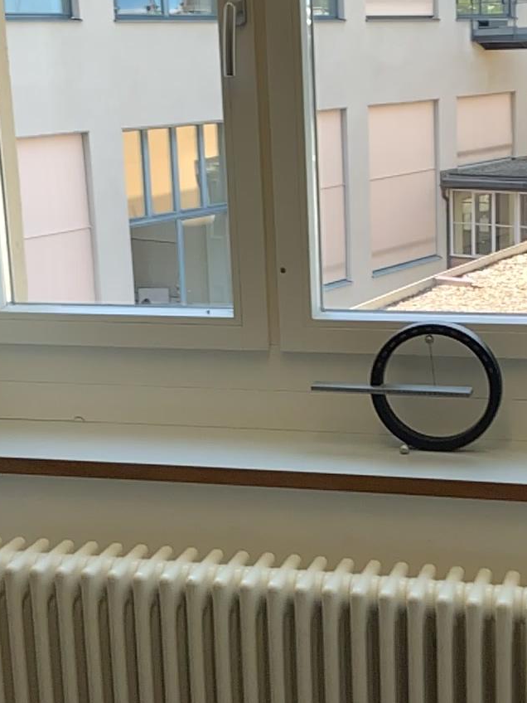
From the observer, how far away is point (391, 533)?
2.18 metres

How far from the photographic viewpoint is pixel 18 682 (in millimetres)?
2304

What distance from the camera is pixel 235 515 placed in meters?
2.28

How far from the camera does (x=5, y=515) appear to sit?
2.42 m

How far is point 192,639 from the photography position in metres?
2.18

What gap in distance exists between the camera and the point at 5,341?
8.34ft

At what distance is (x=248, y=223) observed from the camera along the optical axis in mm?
2288

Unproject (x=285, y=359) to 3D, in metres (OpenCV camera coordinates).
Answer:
(0.04, 0.01, 2.39)

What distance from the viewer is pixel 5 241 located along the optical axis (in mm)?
2757

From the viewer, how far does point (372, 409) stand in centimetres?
237
